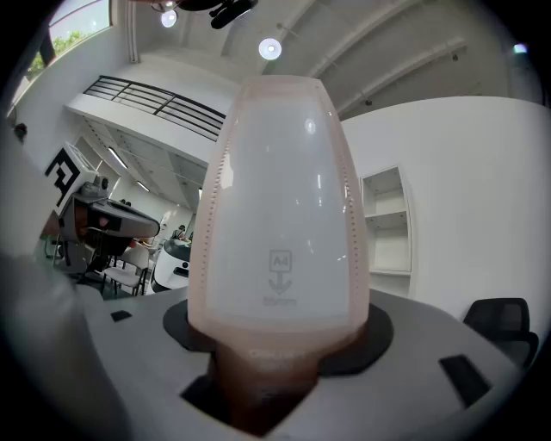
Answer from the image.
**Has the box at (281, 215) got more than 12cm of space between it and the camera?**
No

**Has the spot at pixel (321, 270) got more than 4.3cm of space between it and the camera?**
Yes

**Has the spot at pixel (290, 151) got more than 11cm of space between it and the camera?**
No

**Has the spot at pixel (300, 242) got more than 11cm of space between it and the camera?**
No

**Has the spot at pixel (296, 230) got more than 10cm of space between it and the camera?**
No

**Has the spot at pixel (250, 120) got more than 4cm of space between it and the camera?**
Yes

